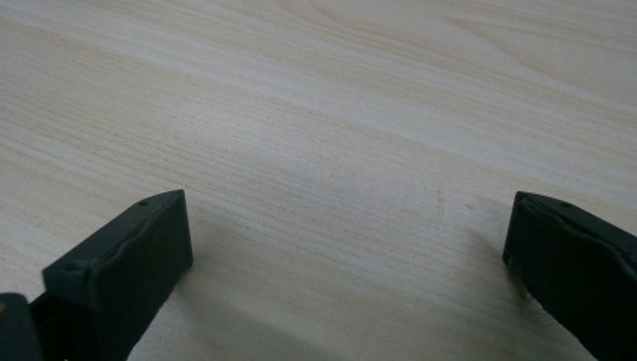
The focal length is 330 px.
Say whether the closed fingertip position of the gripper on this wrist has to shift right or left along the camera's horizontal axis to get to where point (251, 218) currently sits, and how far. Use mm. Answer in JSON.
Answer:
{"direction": "left", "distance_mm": 30}

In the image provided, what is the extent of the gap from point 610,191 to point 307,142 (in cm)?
10.4

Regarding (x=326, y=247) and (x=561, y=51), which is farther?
(x=561, y=51)

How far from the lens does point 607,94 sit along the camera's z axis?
0.126m

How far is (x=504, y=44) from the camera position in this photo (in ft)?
0.455

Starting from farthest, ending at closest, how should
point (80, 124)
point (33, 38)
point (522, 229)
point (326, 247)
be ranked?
point (33, 38) → point (80, 124) → point (326, 247) → point (522, 229)

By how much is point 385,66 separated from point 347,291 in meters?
0.089

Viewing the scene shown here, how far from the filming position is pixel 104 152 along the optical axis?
11.6 centimetres

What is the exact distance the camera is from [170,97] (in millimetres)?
127

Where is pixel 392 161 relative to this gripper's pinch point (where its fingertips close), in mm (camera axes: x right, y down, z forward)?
(17, -13, 1)

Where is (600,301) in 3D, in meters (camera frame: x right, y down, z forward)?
(0.053, 0.023, 0.061)

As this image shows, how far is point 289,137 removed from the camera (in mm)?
118

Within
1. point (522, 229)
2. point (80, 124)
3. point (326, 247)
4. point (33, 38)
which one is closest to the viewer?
point (522, 229)

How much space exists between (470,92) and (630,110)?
5.9 centimetres

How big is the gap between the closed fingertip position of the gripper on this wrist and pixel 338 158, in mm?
14

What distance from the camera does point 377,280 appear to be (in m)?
0.096

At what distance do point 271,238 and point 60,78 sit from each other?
0.111m

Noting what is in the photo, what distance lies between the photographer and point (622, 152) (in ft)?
0.376

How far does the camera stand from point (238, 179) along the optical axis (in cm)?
11.1

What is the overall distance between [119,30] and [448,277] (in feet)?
0.542

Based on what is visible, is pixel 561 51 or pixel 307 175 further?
pixel 561 51

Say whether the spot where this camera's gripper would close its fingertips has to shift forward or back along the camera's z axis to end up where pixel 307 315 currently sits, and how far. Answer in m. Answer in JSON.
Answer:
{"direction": "back", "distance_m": 0.020}

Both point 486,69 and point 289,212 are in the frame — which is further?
point 486,69

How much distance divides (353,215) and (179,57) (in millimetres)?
99

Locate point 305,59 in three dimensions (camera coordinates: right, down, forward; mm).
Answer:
(-5, -50, 135)

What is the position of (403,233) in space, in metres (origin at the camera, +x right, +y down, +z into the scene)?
(0.027, 0.017, 0.102)

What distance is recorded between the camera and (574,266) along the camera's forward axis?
66 millimetres
